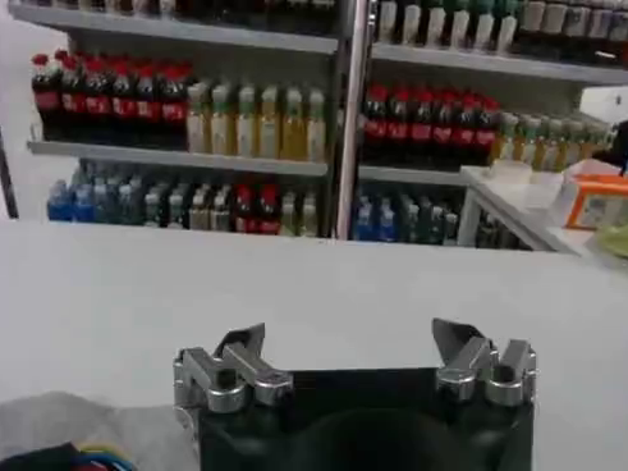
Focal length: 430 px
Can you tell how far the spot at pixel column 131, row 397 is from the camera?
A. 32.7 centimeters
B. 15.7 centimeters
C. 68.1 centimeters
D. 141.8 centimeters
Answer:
A. 32.7 centimeters
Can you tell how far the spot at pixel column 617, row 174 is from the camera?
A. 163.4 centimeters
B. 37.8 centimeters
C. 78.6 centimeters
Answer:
C. 78.6 centimeters
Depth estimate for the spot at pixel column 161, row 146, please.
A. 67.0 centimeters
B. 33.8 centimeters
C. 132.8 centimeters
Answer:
C. 132.8 centimeters
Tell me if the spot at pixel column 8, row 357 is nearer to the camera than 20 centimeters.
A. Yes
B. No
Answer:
B. No
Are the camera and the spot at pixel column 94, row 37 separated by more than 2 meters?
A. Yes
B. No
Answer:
B. No
